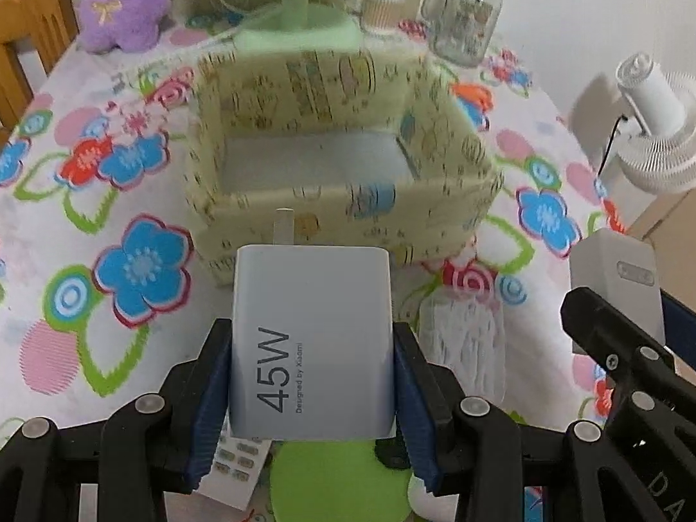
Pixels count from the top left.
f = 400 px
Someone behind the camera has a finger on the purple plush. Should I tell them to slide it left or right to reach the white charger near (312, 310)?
right
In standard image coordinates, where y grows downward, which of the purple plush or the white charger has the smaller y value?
the purple plush
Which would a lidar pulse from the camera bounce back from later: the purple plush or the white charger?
the purple plush
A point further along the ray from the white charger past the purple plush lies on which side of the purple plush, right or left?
left
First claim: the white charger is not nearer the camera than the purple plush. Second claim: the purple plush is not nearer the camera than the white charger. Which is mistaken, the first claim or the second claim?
the first claim
